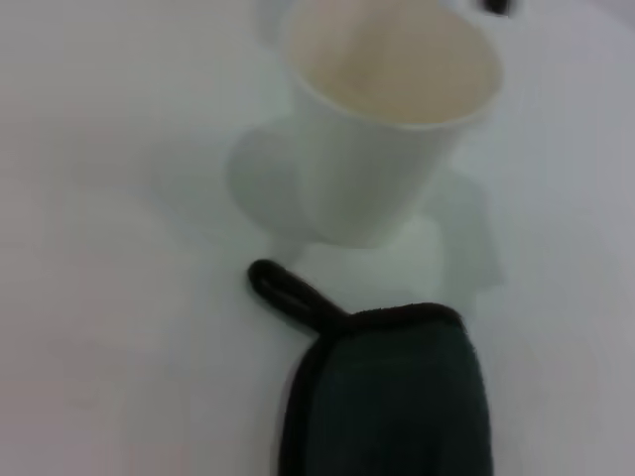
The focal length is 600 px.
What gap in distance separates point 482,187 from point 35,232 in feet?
0.62

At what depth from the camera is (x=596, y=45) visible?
13.66 inches

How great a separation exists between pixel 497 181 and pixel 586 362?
89mm

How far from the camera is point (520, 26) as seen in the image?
1.143 feet

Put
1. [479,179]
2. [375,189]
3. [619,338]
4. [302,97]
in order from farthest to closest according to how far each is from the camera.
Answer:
[479,179] → [619,338] → [375,189] → [302,97]

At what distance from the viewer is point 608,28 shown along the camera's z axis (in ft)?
1.18

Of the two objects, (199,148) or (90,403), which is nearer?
(90,403)

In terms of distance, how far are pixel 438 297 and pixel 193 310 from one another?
0.10m

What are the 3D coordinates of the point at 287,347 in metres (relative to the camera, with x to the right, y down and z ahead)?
(-0.009, 0.039, 0.220)

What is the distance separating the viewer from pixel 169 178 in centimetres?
25.5

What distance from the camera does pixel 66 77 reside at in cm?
28.0

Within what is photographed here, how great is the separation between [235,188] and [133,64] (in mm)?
88

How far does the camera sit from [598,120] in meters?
0.31

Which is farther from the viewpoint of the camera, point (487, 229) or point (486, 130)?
point (486, 130)

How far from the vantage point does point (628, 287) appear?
0.25m

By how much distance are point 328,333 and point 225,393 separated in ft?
0.14

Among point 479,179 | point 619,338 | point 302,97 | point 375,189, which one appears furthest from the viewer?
point 479,179

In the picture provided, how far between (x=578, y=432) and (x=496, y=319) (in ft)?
0.16

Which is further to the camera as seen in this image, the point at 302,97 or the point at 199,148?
the point at 199,148

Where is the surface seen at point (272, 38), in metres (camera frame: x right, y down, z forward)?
(-0.020, -0.105, 0.315)

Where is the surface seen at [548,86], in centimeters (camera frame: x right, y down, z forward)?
(12.5, -8.1, 32.1)

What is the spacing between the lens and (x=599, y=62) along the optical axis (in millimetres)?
338

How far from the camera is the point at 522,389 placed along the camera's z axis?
0.22 meters
